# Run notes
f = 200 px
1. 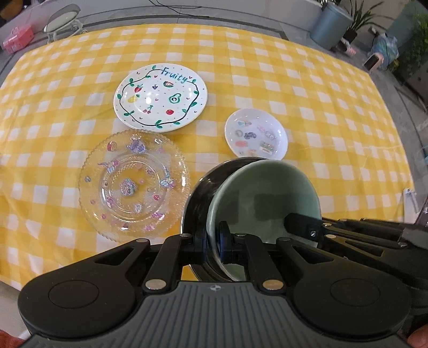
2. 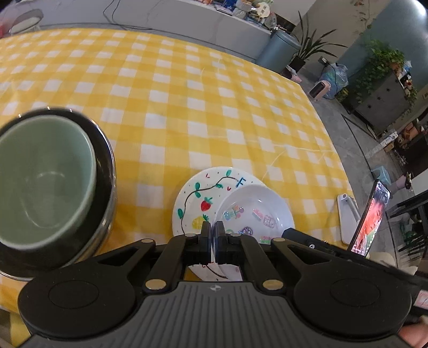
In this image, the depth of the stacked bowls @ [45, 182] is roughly 0.120 m.
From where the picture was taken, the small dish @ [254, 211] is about 0.185 m away.
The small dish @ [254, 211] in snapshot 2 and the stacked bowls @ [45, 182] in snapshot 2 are 0.190 m apart.
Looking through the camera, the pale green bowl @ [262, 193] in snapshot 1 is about 0.175 m away.
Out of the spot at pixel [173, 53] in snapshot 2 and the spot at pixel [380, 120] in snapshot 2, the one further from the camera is the spot at pixel [380, 120] in snapshot 2.
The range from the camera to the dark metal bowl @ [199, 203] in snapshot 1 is 0.150 m.
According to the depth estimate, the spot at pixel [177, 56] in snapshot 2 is 0.370 m from the camera.
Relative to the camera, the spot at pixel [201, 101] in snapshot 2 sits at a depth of 0.324 m.
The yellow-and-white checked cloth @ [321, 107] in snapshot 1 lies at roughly 0.348 m from the camera.
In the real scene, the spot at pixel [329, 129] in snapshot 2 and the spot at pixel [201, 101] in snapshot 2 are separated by 1.586 m, point to point.
